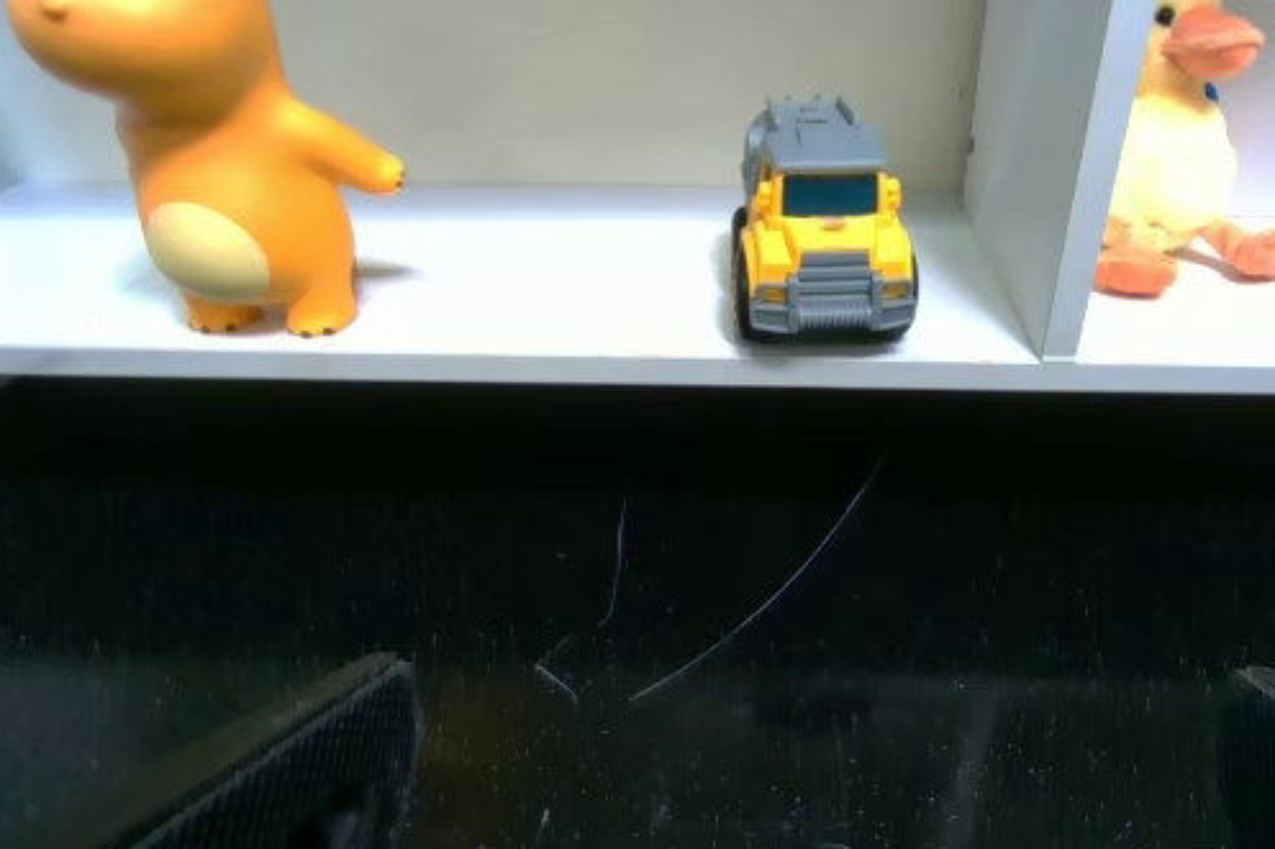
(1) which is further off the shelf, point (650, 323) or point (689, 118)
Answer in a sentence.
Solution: Point (689, 118) is higher.
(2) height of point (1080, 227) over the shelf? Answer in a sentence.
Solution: Its height is 4.6cm.
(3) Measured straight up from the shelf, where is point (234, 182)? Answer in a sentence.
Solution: Its height is 5.9cm.
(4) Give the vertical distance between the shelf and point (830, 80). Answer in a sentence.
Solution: Its height is 5.3cm.
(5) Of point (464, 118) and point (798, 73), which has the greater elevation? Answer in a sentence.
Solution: Point (798, 73) is higher.
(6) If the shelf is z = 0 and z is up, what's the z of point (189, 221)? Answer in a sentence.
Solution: Its height is 4.9cm.
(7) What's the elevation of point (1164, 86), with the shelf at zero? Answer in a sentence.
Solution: Its height is 7.1cm.
